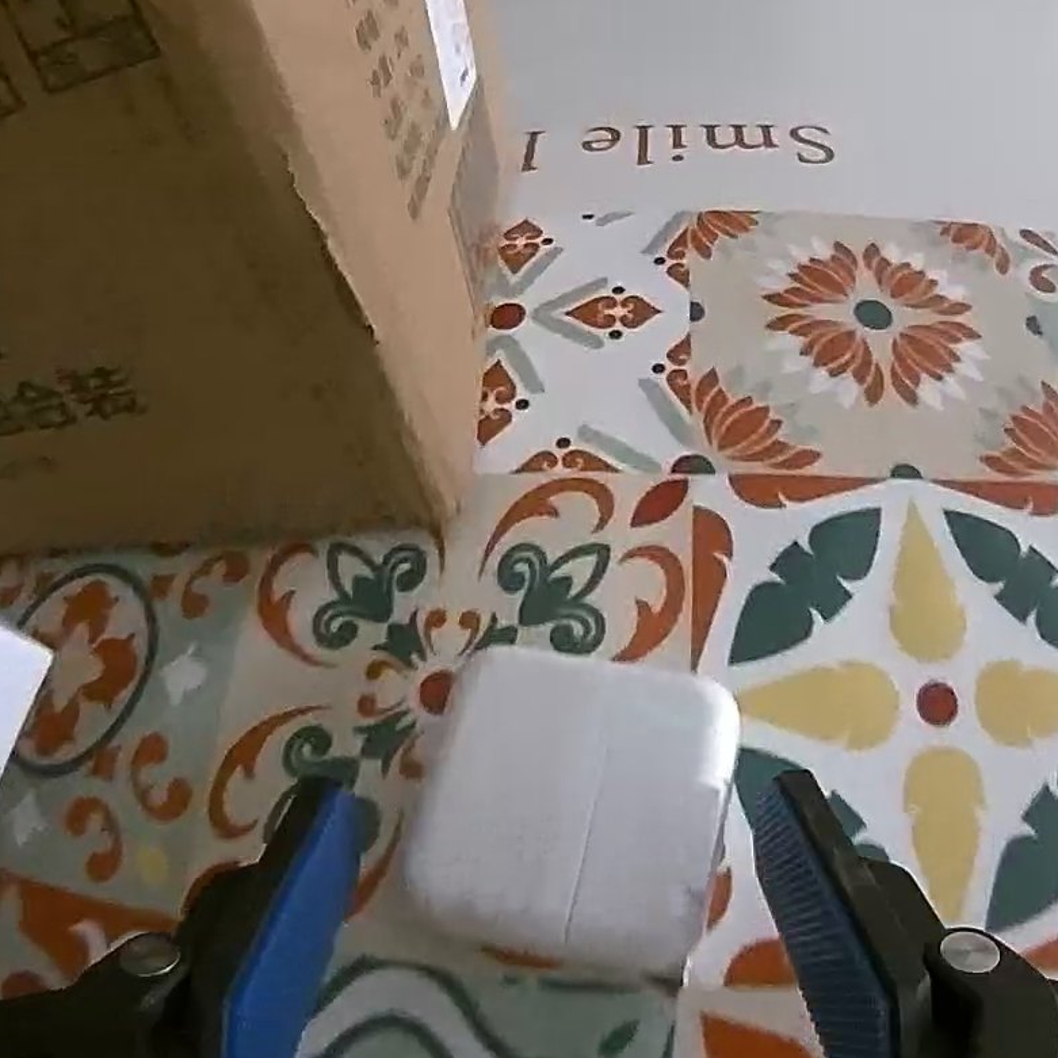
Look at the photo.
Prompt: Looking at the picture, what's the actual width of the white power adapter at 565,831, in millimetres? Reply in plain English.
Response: I'd put it at 40 mm.

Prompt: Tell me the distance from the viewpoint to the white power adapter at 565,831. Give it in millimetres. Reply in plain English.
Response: Roughly 105 mm from the viewpoint.

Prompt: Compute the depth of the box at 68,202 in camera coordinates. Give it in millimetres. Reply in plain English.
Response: Depth: 91 mm.

